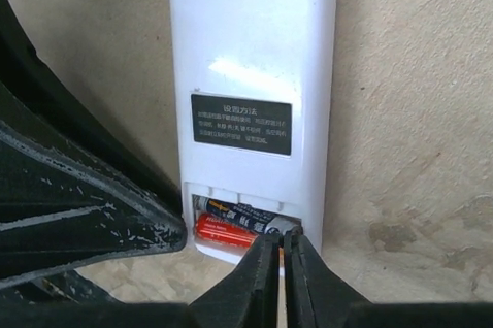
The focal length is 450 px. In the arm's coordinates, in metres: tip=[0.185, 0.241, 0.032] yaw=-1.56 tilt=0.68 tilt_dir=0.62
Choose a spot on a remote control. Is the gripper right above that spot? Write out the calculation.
Remote control: pixel (249, 28)
Going straight down, the gripper lands at: (307, 213)
Gap right in the picture ≈ -0.012 m
Gap up in the picture ≈ 0.066 m
Picture right, in the arm's axes = (cos(yaw), sin(yaw)) = (cos(-1.56), sin(-1.56)) = (0.011, -1.000)
Picture up, in the arm's axes = (-sin(yaw), cos(yaw)) = (1.000, 0.011)
Move = gap right × picture right + gap up × picture up = -0.012 × (0.011, -1.000) + 0.066 × (1.000, 0.011) = (0.066, 0.013) m
Goal = tip + move = (0.185, 0.241) + (0.066, 0.013) = (0.251, 0.254) m
Distance to move = √(0.066² + 0.013²) = 0.067 m
Lined up (within 0.02 m)? 0.067 ≥ 0.02, so no
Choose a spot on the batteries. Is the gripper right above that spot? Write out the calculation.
Batteries: pixel (236, 219)
Going straight down, the gripper lands at: (307, 213)
Gap right in the picture ≈ -0.022 m
Gap up in the picture ≈ 0.000 m
Picture right, in the arm's axes = (cos(yaw), sin(yaw)) = (cos(-1.56), sin(-1.56)) = (0.011, -1.000)
Picture up, in the arm's axes = (-sin(yaw), cos(yaw)) = (1.000, 0.011)
Move = gap right × picture right + gap up × picture up = -0.022 × (0.011, -1.000) + 0.000 × (1.000, 0.011) = (0.000, 0.022) m
Goal = tip + move = (0.185, 0.241) + (0.000, 0.022) = (0.185, 0.263) m
Distance to move = √(0.000² + 0.022²) = 0.022 m
Lined up (within 0.02 m)? 0.022 ≥ 0.02, so no
